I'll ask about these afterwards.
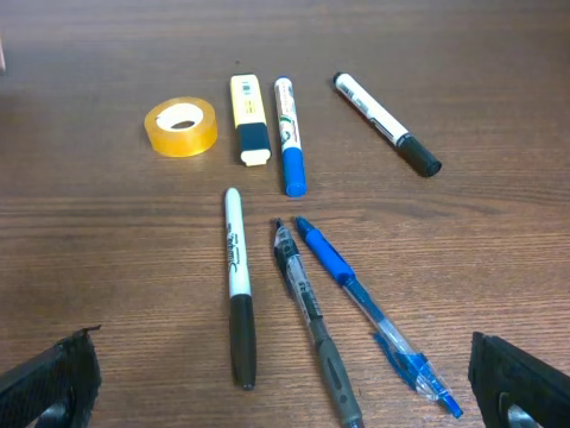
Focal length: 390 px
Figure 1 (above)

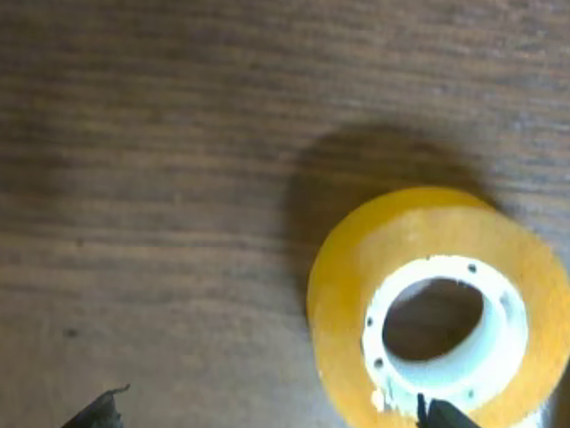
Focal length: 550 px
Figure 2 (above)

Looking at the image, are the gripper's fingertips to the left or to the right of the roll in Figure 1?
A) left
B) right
B
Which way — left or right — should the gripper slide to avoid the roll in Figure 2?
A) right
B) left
B
